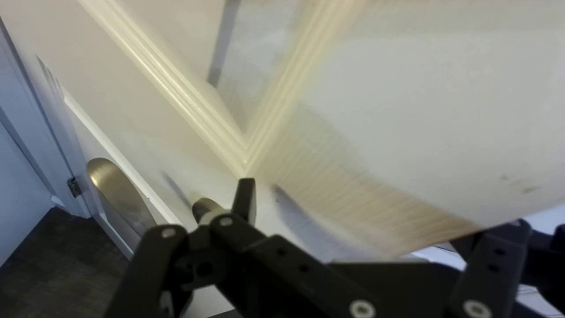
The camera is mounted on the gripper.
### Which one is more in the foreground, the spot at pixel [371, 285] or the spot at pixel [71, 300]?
spot at pixel [371, 285]

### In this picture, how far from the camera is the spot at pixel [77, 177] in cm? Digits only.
77.8

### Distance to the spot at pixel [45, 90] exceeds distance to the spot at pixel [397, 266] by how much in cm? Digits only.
38.4

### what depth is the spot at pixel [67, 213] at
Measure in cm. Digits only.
105.6

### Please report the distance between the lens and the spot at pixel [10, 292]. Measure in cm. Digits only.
92.0

